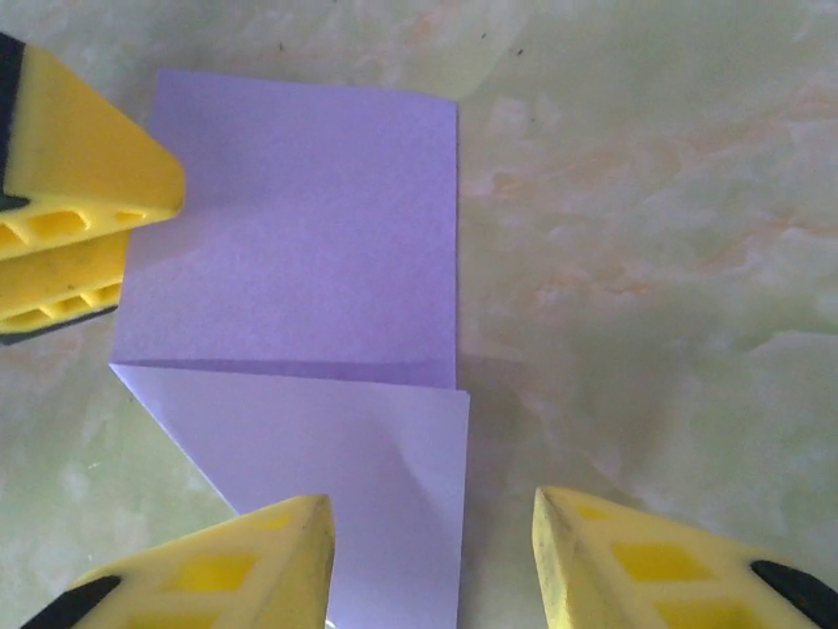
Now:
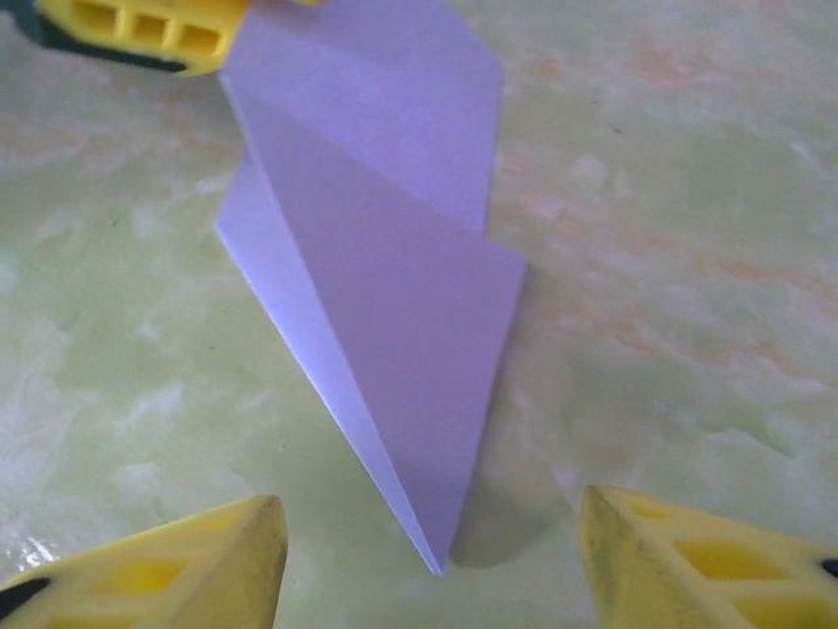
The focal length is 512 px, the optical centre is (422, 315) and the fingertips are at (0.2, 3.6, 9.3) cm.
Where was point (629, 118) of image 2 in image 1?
[527, 30]
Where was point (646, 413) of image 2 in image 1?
[668, 359]
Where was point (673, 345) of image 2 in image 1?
[672, 267]
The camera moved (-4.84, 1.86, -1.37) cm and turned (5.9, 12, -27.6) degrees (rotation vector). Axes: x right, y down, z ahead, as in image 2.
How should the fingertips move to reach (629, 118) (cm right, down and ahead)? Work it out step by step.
Same point in image 1: (527, 30)
Lens distortion: small
Corrected for the turn = (527, 30) rotated by (-5.9, -12, 27.6) degrees = (517, 153)
Shift in x = 517 − 629 = -112 px
Pixels from centre = 517 − 422 = 95 px
Depth = (focal length × move right − pixels from centre × move ahead) ÷ shift = (512 × (-4.84) − 95 × (-1.37)) ÷ (-112) = (-2478.08 − (-130.15)) ÷ (-112) = -2347.93 ÷ (-112) = 21.0 cm
Right of the camera ≈ 8.6 cm
Down from the camera ≈ -8.2 cm
From the fingertips = (right, down, depth) − fingertips = (8.6, -8.2, 21.0) − (0.2, 3.6, 9.3) = (8.4, -11.8, 11.7) cm
If I closed now, would that point be between the fingertips? no
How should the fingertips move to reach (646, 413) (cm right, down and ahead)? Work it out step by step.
Same point in image 1: (668, 359)
Lens distortion: small
Corrected for the turn = (668, 359) rotated by (-5.9, -12, 27.6) degrees = (497, 487)
Shift in x = 497 − 646 = -149 px
Pixels from centre = 497 − 422 = 75 px
Depth = (focal length × move right − pixels from centre × move ahead) ÷ shift = (512 × (-4.84) − 75 × (-1.37)) ÷ (-149) = (-2478.08 − (-102.75)) ÷ (-149) = -2375.33 ÷ (-149) = 15.9 cm
Right of the camera = (x − centre x) × depth ÷ focal length = (646 − 422) × 15.9 ÷ 512 = 7.0 cm
Down from the camera = (y − centre y) × depth ÷ focal length = (413 − 315) × 15.9 ÷ 512 = 3.0 cm
From the fingertips = (right, down, depth) − fingertips = (7.0, 3.0, 15.9) − (0.2, 3.6, 9.3) = (6.8, -0.6, 6.6) cm
If I closed now, would that point be between the fingertips? no
